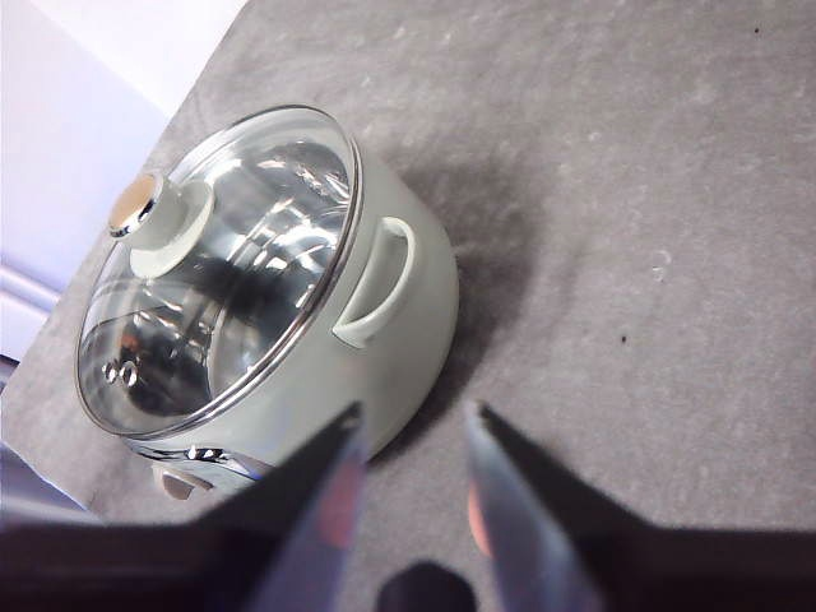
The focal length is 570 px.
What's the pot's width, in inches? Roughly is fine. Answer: about 9 inches
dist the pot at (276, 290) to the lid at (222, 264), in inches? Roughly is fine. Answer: about 2 inches
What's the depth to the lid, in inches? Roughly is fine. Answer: about 19 inches
